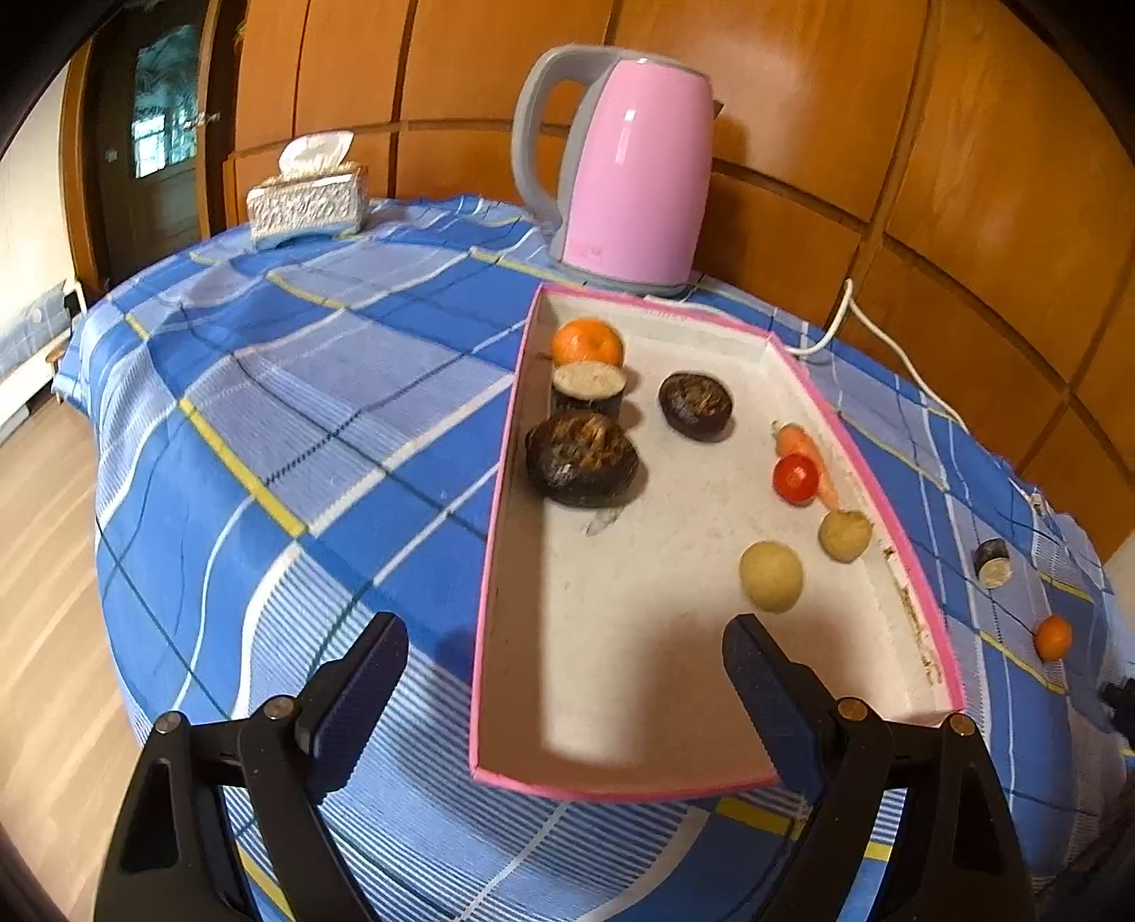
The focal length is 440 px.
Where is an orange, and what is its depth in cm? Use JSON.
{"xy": [581, 340], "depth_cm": 22.5}
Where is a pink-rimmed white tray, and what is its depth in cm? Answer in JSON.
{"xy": [604, 693], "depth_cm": 13.1}
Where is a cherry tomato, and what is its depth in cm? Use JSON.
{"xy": [794, 475], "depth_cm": 19.7}
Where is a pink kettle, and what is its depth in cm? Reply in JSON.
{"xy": [624, 222], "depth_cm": 32.8}
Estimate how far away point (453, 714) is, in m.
0.122
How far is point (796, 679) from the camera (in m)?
0.078
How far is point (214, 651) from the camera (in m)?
0.141
